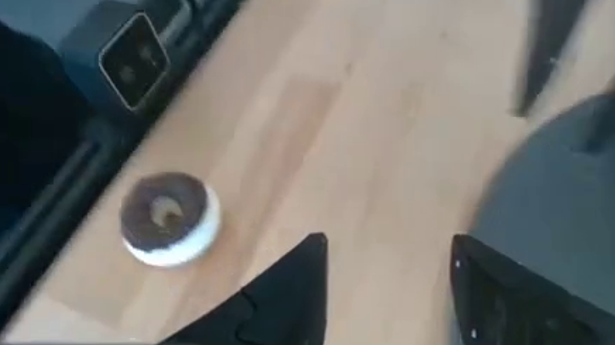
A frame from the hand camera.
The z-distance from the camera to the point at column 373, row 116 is 277 millimeters.
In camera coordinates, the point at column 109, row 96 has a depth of 254 millimeters.
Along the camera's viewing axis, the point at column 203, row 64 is 305 millimeters out.
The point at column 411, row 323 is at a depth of 213 millimeters.
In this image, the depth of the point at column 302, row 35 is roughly 315 millimeters.
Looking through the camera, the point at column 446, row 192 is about 248 millimeters away.
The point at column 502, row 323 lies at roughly 73 millimeters from the camera.
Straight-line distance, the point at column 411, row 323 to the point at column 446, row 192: 76 millimeters.
